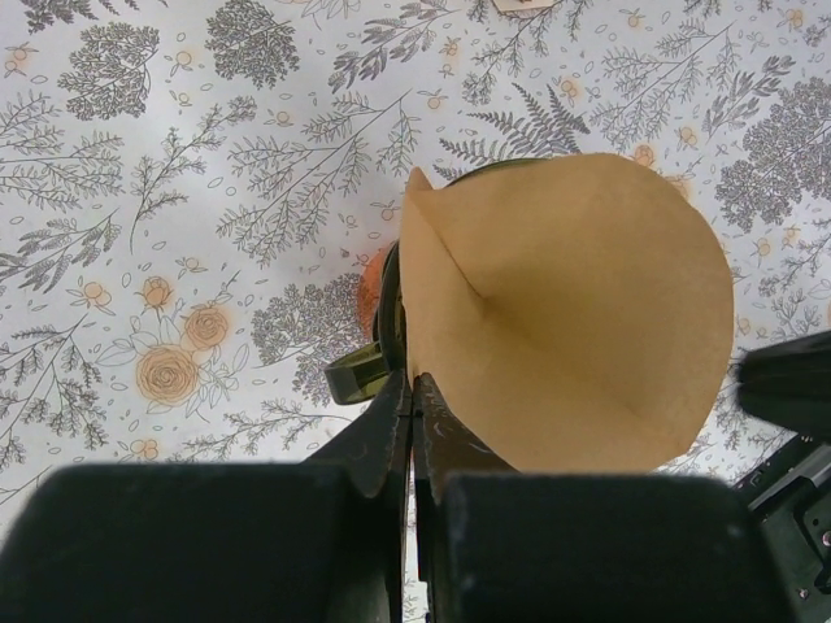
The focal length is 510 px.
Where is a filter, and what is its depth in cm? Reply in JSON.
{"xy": [571, 312], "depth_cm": 19.0}
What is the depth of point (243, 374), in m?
0.348
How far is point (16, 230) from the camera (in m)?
0.317
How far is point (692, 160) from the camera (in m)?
0.409
